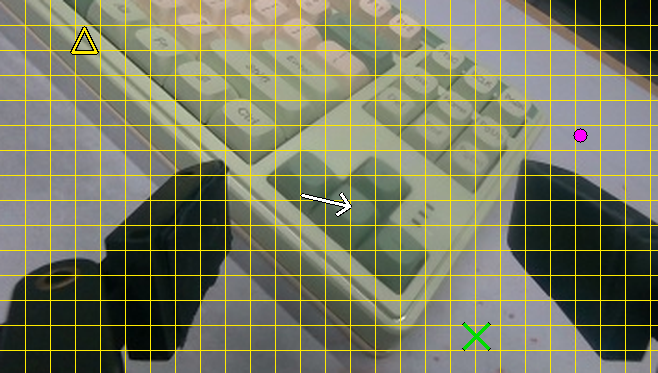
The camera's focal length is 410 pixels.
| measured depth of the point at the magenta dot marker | 10.5 in |
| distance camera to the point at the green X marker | 6.0 in |
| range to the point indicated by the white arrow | 5.2 in |
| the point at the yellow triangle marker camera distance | 6.1 in |
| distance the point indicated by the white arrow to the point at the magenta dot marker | 8.5 in |
